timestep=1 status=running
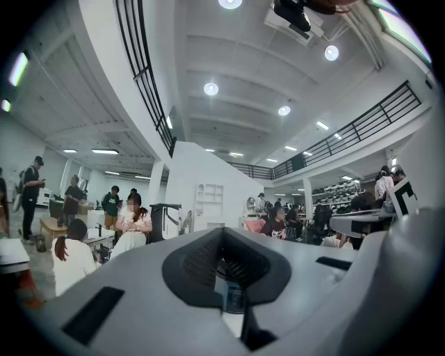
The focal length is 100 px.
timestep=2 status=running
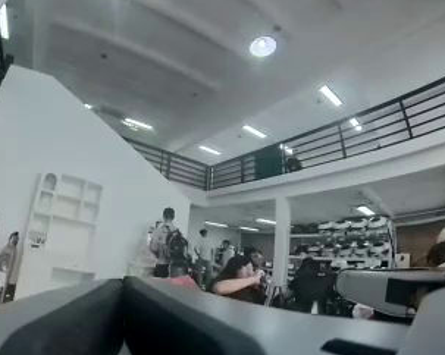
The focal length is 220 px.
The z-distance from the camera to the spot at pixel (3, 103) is 2.19 metres.
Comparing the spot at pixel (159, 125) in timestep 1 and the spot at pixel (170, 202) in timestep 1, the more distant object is the spot at pixel (170, 202) in timestep 1.
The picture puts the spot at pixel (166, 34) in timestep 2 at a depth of 5.14 metres.
